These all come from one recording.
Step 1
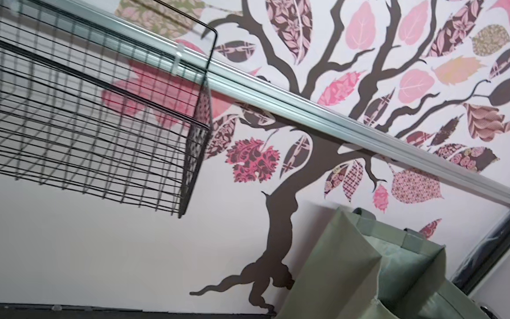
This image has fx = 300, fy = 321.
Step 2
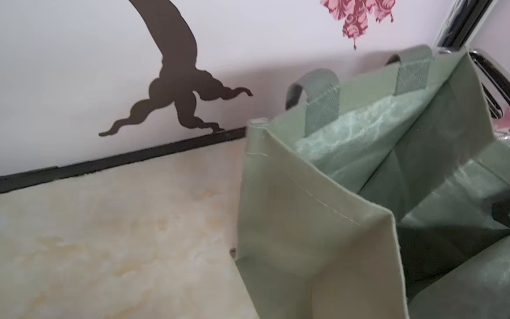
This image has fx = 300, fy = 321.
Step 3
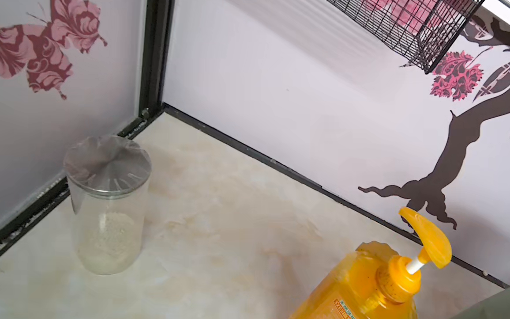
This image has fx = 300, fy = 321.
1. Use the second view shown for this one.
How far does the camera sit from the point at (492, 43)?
58.4 cm.
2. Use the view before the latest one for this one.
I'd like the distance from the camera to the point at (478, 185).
24.6 cm.
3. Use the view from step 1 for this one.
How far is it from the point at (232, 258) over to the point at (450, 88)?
48.7 cm.
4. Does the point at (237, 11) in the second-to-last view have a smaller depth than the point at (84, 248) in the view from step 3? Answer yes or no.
No.
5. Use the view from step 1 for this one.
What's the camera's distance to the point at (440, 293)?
44.1 cm.
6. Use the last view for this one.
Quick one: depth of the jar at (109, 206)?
30.3 cm.
